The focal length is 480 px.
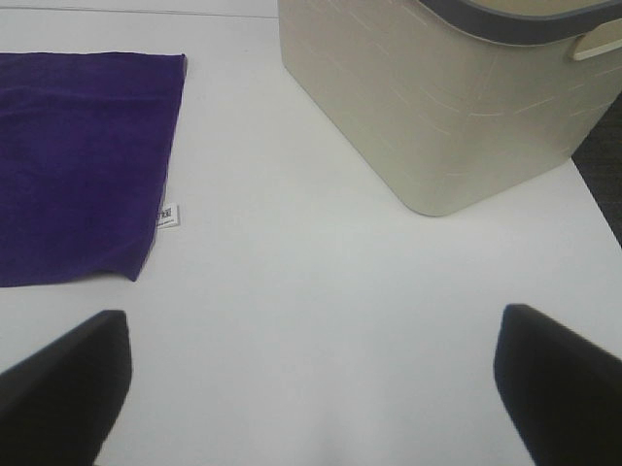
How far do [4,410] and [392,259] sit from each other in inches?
14.30

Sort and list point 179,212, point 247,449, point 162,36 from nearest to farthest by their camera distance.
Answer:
1. point 247,449
2. point 179,212
3. point 162,36

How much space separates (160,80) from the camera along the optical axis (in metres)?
0.543

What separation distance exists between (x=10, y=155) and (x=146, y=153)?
122 mm

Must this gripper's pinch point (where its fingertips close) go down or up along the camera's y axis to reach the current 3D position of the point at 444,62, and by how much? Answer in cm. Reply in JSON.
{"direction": "up", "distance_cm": 13.6}

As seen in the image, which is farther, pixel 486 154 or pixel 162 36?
pixel 162 36

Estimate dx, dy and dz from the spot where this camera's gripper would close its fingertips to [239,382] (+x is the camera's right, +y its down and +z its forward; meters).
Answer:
(-0.051, 0.087, 0.227)

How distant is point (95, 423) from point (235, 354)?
0.265m

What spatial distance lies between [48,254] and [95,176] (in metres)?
0.089

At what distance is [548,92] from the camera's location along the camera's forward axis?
14.29 inches

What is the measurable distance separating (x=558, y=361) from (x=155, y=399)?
306 mm

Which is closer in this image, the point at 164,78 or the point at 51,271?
the point at 51,271

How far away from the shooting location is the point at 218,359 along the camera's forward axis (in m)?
0.357

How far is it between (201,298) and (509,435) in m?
0.244

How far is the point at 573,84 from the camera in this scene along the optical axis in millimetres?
373

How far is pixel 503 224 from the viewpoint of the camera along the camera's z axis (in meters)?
0.450

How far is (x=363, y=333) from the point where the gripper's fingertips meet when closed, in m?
0.265

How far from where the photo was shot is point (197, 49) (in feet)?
1.962

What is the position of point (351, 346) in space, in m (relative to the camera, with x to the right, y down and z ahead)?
(0.030, 0.098, 0.368)

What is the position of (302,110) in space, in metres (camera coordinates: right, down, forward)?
(-0.009, -0.117, 0.536)

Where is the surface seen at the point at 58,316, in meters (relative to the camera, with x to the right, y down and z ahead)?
(-0.196, 0.078, 0.382)

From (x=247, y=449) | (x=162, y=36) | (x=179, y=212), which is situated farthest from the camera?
(x=162, y=36)

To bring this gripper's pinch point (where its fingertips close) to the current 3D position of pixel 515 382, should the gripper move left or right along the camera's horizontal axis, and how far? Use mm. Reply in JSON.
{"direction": "right", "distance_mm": 46}

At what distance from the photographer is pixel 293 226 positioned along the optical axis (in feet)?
1.431

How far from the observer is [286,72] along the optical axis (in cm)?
57.6

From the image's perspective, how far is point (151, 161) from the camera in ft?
1.543

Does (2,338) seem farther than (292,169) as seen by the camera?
No
